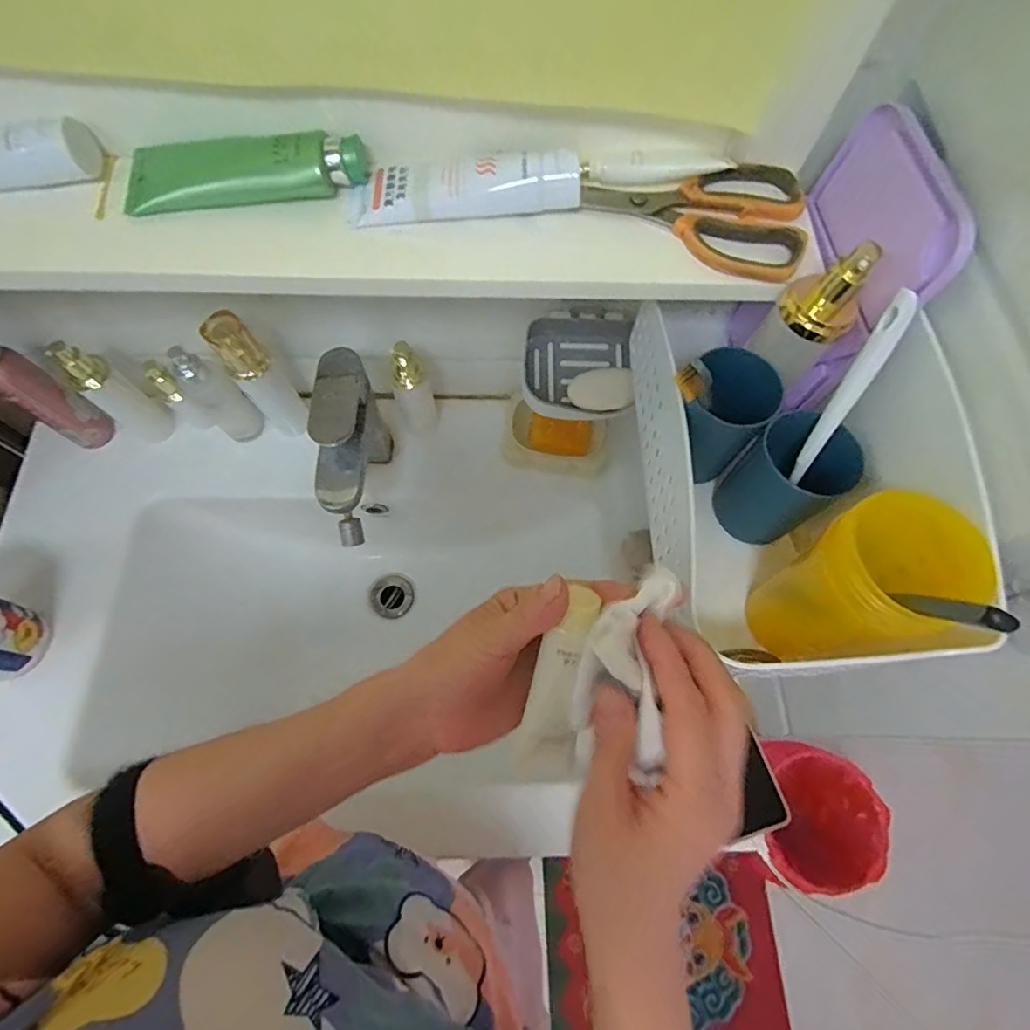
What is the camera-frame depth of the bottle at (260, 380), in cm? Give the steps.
Edges: (210, 315), (305, 432)
Actual span across the line of sight ≈ 16.2 cm
Apparent span = √((305 − 210)² + (432 − 315)²) = 151 px
Focal length ≈ 540 px
Distance = focal length × actual span ÷ apparent span = 540 × 16.2 ÷ 151 = 57.9 cm
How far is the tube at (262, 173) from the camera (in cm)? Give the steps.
Edges: (128, 182), (370, 159)
Actual span across the line of sight ≈ 16.1 cm
Apparent span = √((370 − 128)² + (182 − 159)²) = 243 px
Distance = focal length × actual span ÷ apparent span = 540 × 16.1 ÷ 243 = 35.8 cm
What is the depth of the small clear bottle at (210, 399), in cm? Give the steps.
Edges: (169, 349), (259, 436)
Actual span across the line of sight ≈ 13.5 cm
Apparent span = √((259 − 169)² + (436 − 349)²) = 125 px
Distance = focal length × actual span ÷ apparent span = 540 × 13.5 ÷ 125 = 58.3 cm
